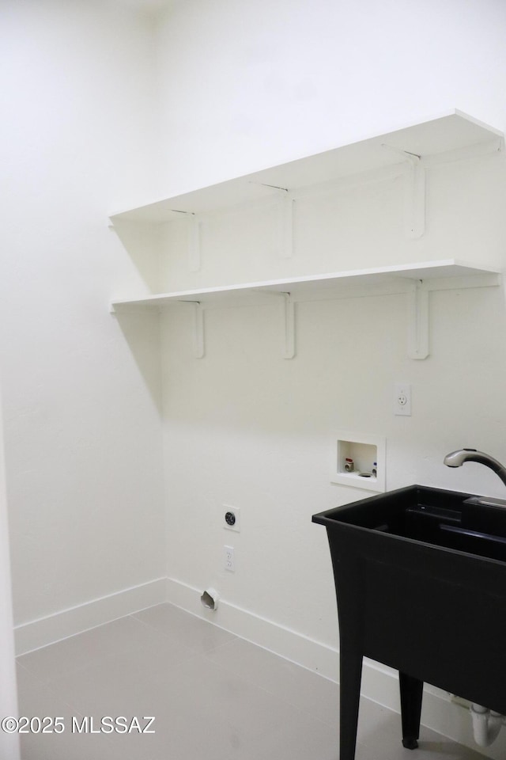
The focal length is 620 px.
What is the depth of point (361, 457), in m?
2.27
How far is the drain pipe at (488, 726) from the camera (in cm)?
171.3
